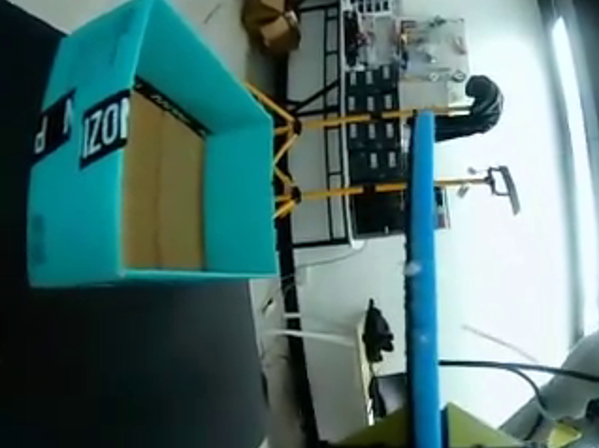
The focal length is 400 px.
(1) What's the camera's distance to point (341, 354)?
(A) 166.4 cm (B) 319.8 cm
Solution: (B) 319.8 cm
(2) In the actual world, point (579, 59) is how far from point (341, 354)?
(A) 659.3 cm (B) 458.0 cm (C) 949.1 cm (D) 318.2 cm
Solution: (D) 318.2 cm
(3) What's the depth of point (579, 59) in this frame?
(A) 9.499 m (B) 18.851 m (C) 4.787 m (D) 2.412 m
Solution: (D) 2.412 m
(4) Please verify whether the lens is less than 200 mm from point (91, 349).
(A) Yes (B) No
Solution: (B) No
